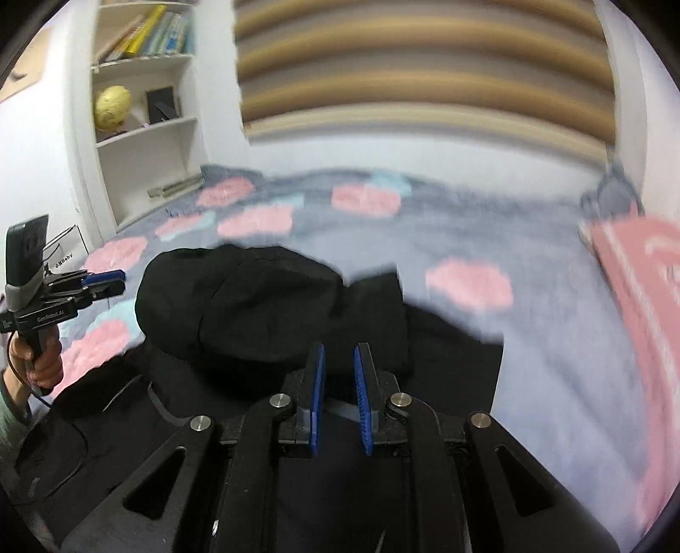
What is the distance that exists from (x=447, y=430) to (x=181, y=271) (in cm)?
25.1

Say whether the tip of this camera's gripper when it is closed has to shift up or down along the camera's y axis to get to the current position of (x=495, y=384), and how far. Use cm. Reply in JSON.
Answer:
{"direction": "down", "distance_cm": 7.4}

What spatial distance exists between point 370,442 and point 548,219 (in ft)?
2.479

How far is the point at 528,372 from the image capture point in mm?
247

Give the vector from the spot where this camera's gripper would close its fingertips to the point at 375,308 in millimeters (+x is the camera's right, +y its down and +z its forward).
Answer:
(33, -12, 118)

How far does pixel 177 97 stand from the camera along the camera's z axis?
865 millimetres

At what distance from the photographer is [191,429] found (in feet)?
0.196

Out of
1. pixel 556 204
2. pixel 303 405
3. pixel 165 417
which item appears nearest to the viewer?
pixel 303 405

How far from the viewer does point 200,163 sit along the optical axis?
43.69 inches

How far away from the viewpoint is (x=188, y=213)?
85.6 centimetres

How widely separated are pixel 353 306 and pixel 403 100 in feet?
2.337

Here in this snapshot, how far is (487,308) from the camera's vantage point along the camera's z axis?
34.6cm

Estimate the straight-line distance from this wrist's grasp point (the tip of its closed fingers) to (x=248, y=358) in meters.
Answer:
0.093

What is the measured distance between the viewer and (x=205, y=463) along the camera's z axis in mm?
50

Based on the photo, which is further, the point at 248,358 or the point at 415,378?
the point at 415,378

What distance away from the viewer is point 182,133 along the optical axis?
102.4 centimetres

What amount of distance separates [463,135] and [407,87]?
223 mm

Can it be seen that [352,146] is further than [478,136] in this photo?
Yes

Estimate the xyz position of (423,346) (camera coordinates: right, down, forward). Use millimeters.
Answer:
(101, 74, 292)

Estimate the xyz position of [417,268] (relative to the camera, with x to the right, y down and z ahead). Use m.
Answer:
(0.139, -0.026, 0.448)

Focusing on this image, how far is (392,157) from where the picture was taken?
782 mm

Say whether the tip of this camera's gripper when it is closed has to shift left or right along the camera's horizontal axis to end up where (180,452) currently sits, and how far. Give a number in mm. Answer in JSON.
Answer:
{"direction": "left", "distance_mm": 45}

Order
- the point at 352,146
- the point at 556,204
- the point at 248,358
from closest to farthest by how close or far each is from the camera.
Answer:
the point at 248,358, the point at 556,204, the point at 352,146

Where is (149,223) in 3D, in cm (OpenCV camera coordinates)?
(-73.4, -23.3, 79.9)

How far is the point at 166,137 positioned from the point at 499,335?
1.526 m

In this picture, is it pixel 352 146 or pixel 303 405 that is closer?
pixel 303 405

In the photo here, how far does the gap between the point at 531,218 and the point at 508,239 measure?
0.160 metres
